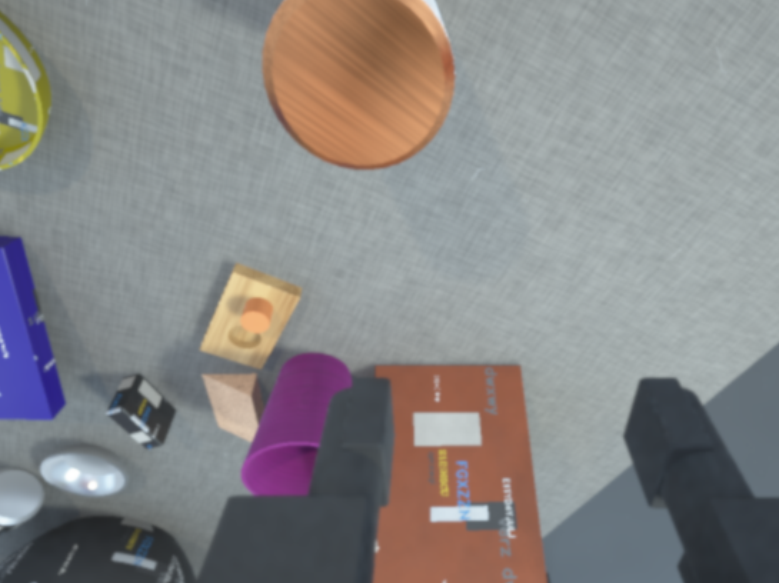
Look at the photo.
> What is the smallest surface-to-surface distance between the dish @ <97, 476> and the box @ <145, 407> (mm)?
69 millimeters.
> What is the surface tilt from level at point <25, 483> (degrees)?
90°.
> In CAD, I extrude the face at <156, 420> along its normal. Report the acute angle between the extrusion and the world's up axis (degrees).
90°.
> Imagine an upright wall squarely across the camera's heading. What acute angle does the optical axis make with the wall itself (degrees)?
38°.
